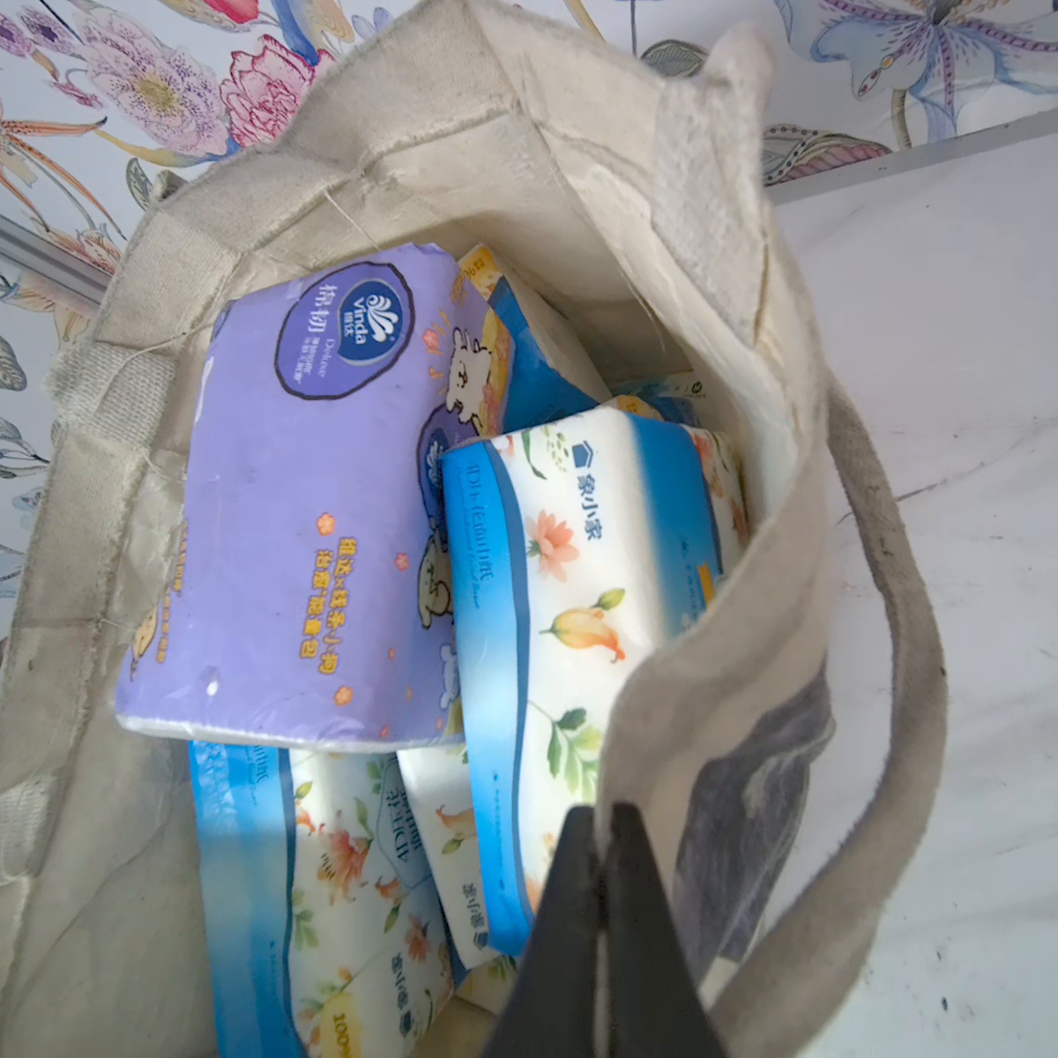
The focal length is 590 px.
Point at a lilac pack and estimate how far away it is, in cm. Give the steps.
Pixel: (292, 644)
Edges: (279, 745), (357, 260)
Size in the image = sqrt((357 - 279)**2 + (745 - 260)**2) = 491 px
Actual size ~ 13.1 cm
Distance from the camera = focal length * actual size / size in the image = 590 * 13.1 / 491 = 15.7 cm
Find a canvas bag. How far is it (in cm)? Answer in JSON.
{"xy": [486, 126], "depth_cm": 16.8}
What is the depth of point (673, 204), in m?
0.13
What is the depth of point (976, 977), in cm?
26.9
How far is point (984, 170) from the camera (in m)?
0.37
